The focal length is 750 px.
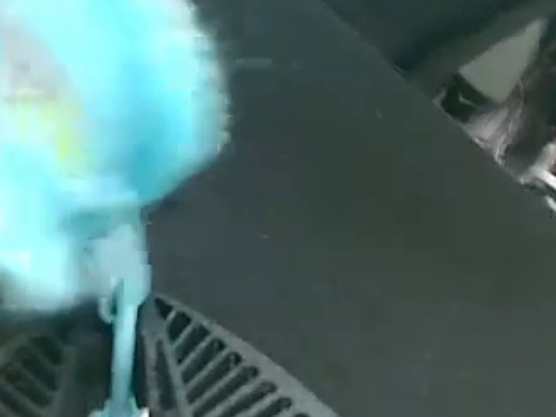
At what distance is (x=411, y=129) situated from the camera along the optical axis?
36.7cm

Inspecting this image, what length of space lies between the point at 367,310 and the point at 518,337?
0.07 metres

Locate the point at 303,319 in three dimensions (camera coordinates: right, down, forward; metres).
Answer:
(0.010, 0.041, 0.282)

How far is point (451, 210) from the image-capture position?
0.35 m

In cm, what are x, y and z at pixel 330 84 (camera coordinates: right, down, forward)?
(2.4, -5.8, 35.9)

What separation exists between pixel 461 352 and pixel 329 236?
6.9 cm

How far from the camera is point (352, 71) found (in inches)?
14.64

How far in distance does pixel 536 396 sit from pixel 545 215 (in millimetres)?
99

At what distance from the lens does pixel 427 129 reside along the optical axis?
0.37 meters

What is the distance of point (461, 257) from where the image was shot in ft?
1.10

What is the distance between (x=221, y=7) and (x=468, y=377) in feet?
0.64

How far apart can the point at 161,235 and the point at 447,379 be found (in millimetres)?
124

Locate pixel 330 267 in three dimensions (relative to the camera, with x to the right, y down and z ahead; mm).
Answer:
(21, 23, 300)

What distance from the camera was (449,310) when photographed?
1.038 ft

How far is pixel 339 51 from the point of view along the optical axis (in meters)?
0.38

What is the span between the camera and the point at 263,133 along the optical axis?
0.32 metres

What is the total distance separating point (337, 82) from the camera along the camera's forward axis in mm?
362

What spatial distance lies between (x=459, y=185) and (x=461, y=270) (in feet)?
0.16
